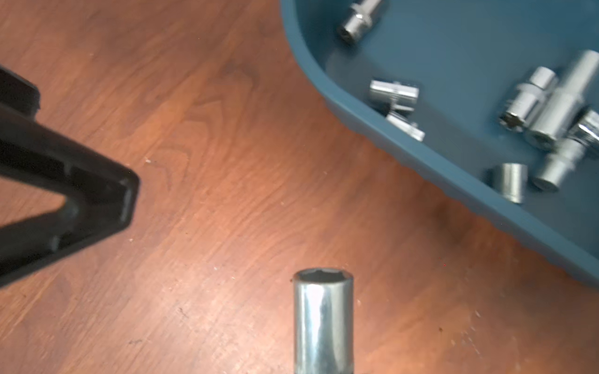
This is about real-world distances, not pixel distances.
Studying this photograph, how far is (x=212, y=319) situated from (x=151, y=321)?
0.122 feet

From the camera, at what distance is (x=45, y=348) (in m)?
0.200

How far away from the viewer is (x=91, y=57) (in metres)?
0.216

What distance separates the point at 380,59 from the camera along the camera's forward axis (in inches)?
7.33

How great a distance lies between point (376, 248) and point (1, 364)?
23.9cm

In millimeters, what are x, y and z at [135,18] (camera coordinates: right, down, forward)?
(-99, -95, 215)

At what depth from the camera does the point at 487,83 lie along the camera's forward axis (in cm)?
17.6

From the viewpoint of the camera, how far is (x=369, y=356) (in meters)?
0.171

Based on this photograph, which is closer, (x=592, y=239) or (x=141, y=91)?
(x=592, y=239)

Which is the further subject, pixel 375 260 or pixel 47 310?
pixel 47 310

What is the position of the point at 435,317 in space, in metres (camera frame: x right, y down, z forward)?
(0.078, 0.070, 0.167)

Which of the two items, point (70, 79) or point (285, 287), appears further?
point (70, 79)

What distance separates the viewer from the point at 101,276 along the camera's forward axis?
0.200 m

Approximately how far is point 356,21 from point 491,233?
5.27 inches

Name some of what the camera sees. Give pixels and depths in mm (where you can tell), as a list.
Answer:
- long chrome socket (323, 332): 78 mm
- teal storage box (426, 171)

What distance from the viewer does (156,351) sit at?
0.623 feet

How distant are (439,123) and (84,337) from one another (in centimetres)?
24.2

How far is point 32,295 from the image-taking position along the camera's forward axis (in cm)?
20.5
